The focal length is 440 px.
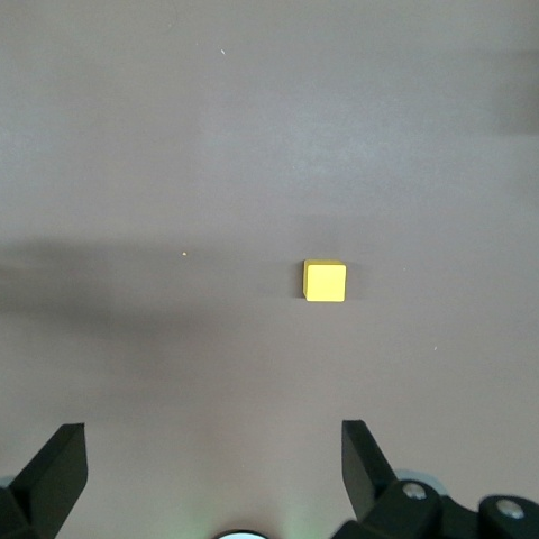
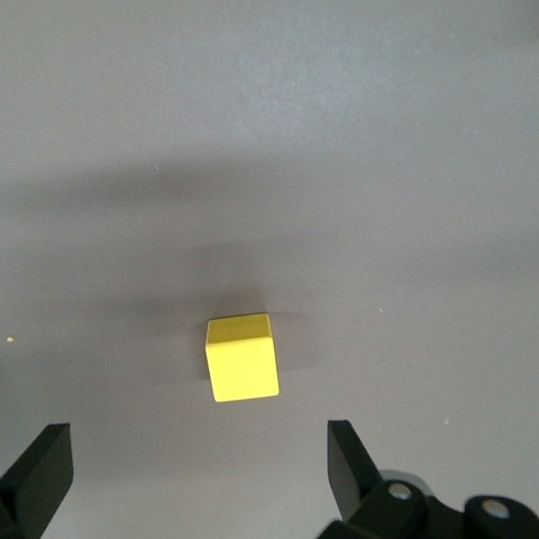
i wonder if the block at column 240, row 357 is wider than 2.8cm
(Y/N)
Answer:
Y
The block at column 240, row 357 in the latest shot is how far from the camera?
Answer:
31.9cm
